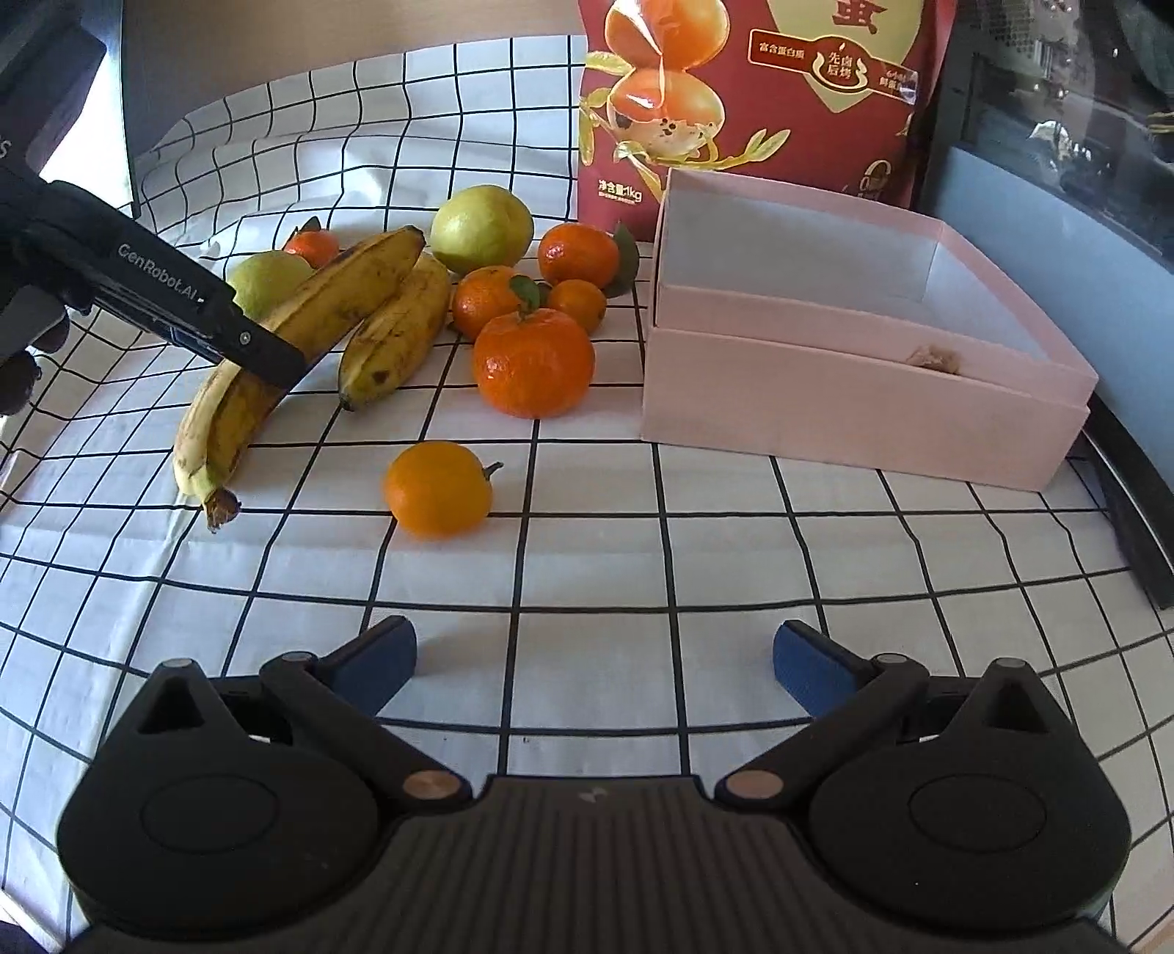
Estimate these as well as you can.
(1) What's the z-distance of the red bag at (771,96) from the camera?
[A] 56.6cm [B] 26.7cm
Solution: B
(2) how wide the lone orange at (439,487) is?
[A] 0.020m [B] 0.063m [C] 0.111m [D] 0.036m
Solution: D
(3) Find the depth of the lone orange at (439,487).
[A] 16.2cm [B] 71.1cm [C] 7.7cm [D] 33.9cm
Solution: A
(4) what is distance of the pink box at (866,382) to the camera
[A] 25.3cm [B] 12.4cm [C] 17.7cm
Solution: C
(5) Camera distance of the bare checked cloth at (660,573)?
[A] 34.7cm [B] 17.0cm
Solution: B
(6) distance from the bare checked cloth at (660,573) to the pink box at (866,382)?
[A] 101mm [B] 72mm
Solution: A
